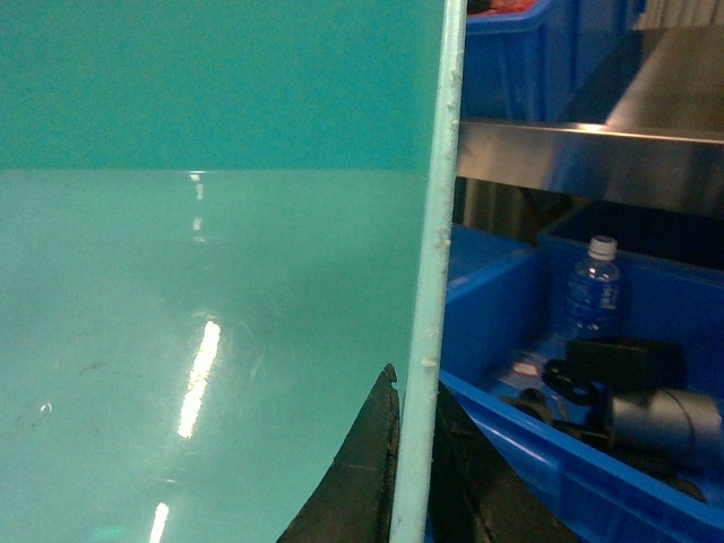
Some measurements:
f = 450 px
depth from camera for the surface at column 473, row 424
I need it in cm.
Along the camera's viewing axis, the surface at column 473, row 424 is 8.1 cm out.

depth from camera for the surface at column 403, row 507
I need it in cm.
Along the camera's viewing axis, the surface at column 403, row 507 is 6.4 cm out.

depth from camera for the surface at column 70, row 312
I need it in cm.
Along the camera's viewing axis, the surface at column 70, row 312 is 19.4 cm out.

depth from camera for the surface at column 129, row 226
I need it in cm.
Along the camera's viewing axis, the surface at column 129, row 226 is 20.6 cm out.

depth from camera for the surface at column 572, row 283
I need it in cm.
Along the camera's viewing axis, the surface at column 572, row 283 is 63.6 cm out.

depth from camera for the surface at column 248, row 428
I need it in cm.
Along the camera's viewing axis, the surface at column 248, row 428 is 16.3 cm out.

